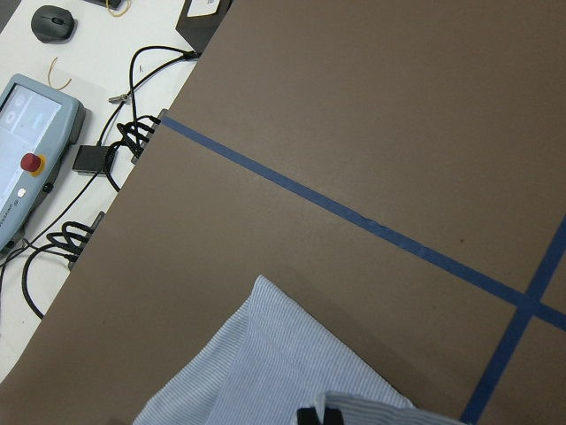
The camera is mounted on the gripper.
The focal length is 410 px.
<question>In this image, which is closer: the spot at pixel x=260, y=355 or the spot at pixel x=195, y=30?
A. the spot at pixel x=195, y=30
B. the spot at pixel x=260, y=355</question>
<answer>B</answer>
<question>What's the distance to the spot at pixel x=284, y=340 from the camera position?
A. 221 mm
B. 333 mm
C. 756 mm
D. 501 mm</question>
<answer>B</answer>
<question>Does the spot at pixel x=242, y=276 or the spot at pixel x=11, y=123 sit farther from the camera?
A. the spot at pixel x=11, y=123
B. the spot at pixel x=242, y=276</question>
<answer>A</answer>
<question>Distance of the spot at pixel x=271, y=333 from the lens?
A. 573 mm
B. 340 mm</question>
<answer>B</answer>
<question>Kindly provide the distance between the spot at pixel x=195, y=30 and the spot at pixel x=260, y=355.
A. 282 mm
B. 442 mm</question>
<answer>B</answer>
<question>what depth is the spot at pixel x=433, y=119 at
A. 1346 mm
B. 684 mm
C. 348 mm</question>
<answer>C</answer>
<question>How far is the spot at pixel x=242, y=276 away from the spot at pixel x=271, y=333?
A. 60 mm
B. 128 mm</question>
<answer>A</answer>
